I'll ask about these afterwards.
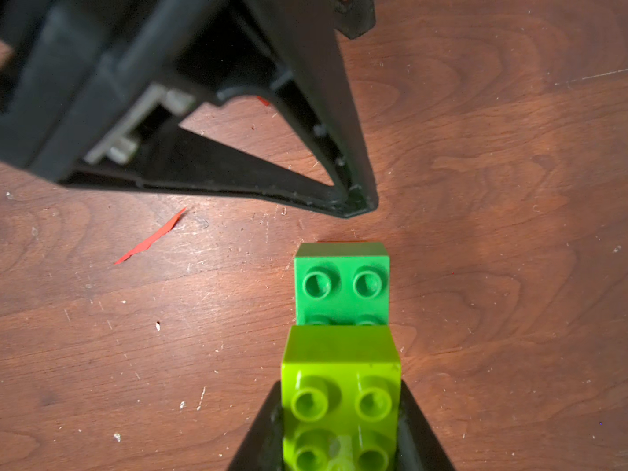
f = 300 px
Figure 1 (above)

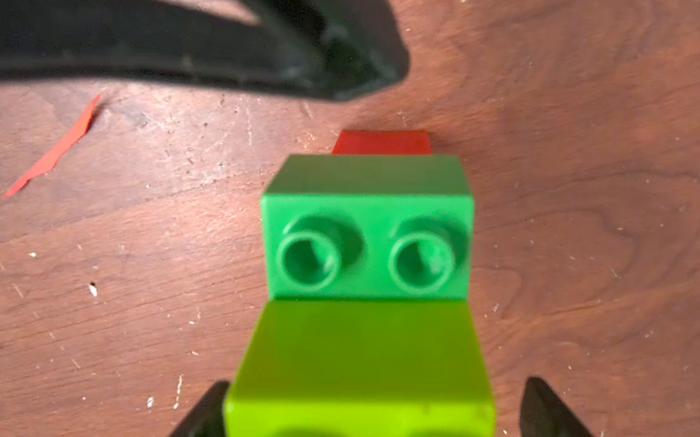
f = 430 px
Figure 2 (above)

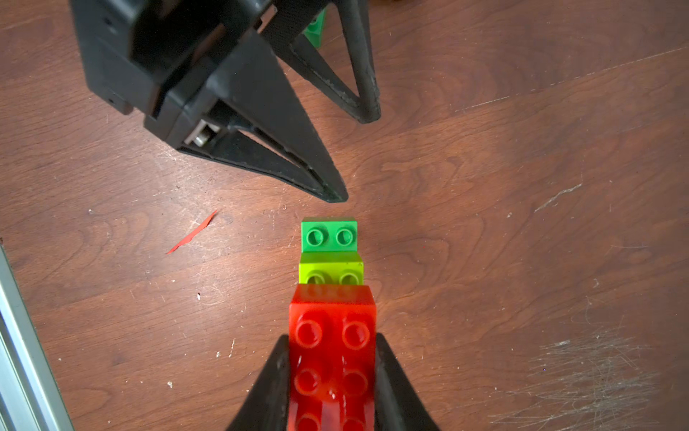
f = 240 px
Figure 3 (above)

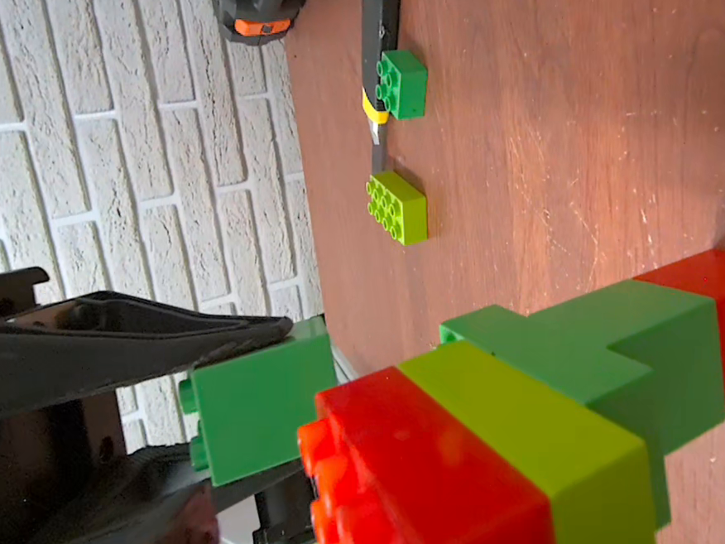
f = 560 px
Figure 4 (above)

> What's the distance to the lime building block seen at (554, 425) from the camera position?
Its depth is about 10.2 centimeters.
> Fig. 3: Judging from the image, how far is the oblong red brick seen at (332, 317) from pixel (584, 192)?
They're about 30.1 centimeters apart.
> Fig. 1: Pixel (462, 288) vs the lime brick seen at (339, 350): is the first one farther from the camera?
Yep.
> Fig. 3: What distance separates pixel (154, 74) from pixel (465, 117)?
I get 23.9 centimeters.
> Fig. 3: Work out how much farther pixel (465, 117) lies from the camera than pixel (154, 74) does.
By about 15.2 centimeters.
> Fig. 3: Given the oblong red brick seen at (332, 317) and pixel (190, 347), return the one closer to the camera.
It looks like the oblong red brick seen at (332, 317) is nearer.
